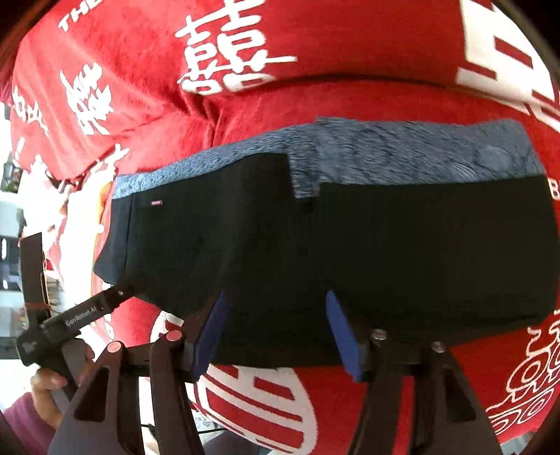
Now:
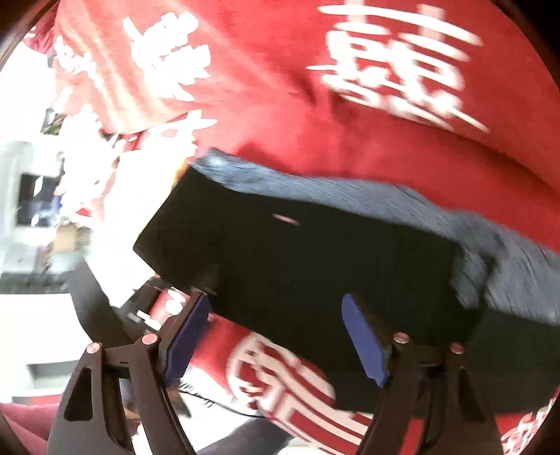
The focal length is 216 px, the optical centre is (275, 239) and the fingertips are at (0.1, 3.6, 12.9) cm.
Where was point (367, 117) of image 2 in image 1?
[223, 104]
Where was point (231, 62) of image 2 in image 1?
[126, 93]
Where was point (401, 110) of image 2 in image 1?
[234, 83]
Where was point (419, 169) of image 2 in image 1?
[261, 122]
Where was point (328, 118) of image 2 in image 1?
[198, 117]
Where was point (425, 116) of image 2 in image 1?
[250, 78]
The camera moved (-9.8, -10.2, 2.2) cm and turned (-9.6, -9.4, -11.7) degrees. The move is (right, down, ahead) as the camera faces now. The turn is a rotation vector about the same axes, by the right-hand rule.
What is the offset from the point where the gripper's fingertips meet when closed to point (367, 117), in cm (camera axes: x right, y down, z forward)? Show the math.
In image 1: (223, 104)
Lens distortion: too large to triangulate
Depth by eye ~ 21.5 cm
Right of the camera ~ 11.2 cm
Down from the camera ~ -14.9 cm
Offset = (right, down, depth) - fingertips = (11.2, -14.9, 21.5) - (0.1, 3.6, 12.9) = (11.1, -18.5, 8.6) cm
Between the fingers? no
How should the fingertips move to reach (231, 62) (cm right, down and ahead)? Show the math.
In image 1: (126, 93)
Lens distortion: too large to triangulate
Depth by eye ~ 19.2 cm
Right of the camera ~ -5.3 cm
Down from the camera ~ -21.6 cm
Offset = (right, down, depth) - fingertips = (-5.3, -21.6, 19.2) - (0.1, 3.6, 12.9) = (-5.4, -25.2, 6.3) cm
Between the fingers? no
